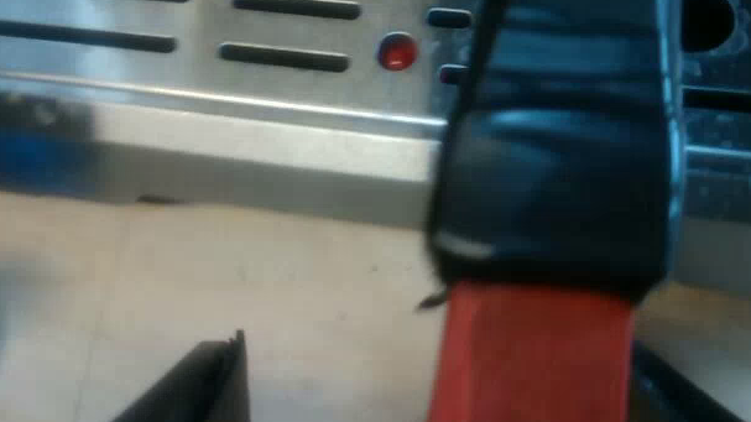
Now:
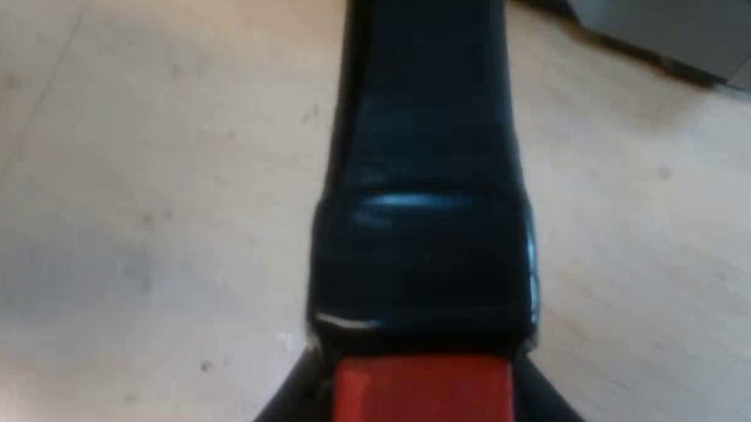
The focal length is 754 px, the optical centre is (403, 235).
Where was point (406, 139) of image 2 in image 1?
moved
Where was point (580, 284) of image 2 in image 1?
out of view
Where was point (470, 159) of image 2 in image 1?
moved
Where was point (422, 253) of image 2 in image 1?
moved
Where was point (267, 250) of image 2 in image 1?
out of view
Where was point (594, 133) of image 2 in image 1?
[718, 385]
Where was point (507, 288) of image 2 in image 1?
on the gripper
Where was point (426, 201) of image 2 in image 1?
moved
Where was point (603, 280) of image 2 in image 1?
out of view
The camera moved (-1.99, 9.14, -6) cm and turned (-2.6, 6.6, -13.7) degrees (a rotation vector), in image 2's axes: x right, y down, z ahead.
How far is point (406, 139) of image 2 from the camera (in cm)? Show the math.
Match in image 1: it moved, so can't triangulate
Estimated depth: about 9.7 cm
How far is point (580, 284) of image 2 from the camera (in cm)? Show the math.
Match in image 1: out of view, so can't triangulate
Estimated depth: about 28.0 cm
